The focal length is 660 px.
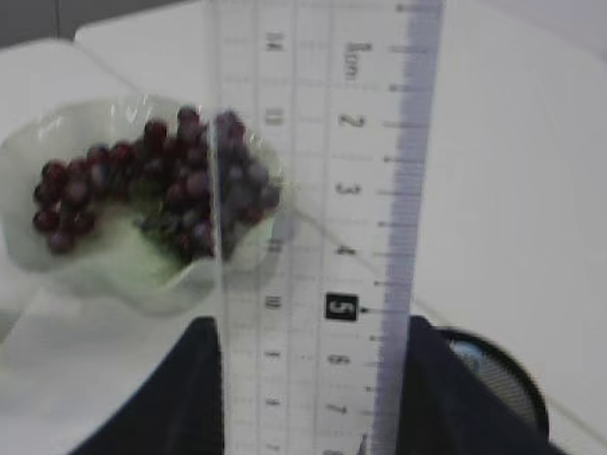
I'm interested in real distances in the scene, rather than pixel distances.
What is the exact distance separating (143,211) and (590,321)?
0.360 metres

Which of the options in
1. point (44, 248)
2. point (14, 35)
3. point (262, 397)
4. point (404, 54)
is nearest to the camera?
point (404, 54)

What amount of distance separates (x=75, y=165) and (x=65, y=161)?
0.027 meters

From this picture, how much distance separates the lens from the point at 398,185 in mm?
95

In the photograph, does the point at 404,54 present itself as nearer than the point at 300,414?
Yes

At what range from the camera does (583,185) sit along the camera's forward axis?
66.8cm

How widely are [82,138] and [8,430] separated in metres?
0.249

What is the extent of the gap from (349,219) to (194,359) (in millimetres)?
31

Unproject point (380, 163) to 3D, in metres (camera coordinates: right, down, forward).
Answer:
(0.011, -0.009, 0.094)

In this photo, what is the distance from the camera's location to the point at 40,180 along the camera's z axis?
0.517 metres

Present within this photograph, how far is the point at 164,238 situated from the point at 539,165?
1.343 feet

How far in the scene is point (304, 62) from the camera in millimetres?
90

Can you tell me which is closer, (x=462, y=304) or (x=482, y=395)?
(x=482, y=395)

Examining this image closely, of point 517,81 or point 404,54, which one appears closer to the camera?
point 404,54

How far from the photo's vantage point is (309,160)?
0.314ft

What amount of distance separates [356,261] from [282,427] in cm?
3.7

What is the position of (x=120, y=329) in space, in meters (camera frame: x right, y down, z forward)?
(-0.124, 0.069, 0.451)

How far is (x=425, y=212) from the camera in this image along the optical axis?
60.1 centimetres

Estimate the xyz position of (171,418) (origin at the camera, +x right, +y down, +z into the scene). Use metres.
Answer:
(-0.017, 0.024, 0.085)

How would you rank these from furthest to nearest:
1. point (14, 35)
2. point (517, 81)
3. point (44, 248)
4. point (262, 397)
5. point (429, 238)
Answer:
1. point (14, 35)
2. point (517, 81)
3. point (429, 238)
4. point (44, 248)
5. point (262, 397)

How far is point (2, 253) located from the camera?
491mm

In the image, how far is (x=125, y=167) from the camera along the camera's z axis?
1.722ft

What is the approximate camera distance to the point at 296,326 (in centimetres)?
10.8
